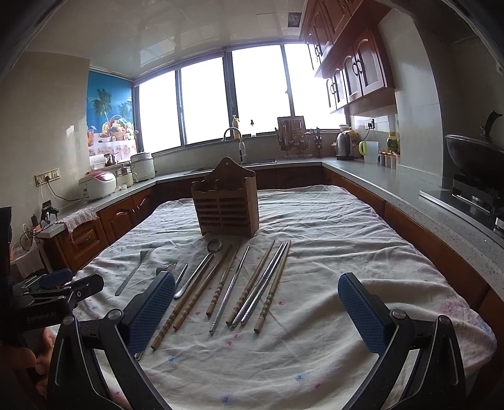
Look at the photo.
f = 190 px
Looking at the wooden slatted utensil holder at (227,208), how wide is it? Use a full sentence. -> Measured across, the wooden slatted utensil holder at (227,208) comes to 0.159 m.
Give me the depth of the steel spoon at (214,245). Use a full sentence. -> The camera depth at the steel spoon at (214,245) is 0.416 m.
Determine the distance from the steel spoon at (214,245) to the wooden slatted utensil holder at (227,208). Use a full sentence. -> The distance of the steel spoon at (214,245) from the wooden slatted utensil holder at (227,208) is about 0.091 m.
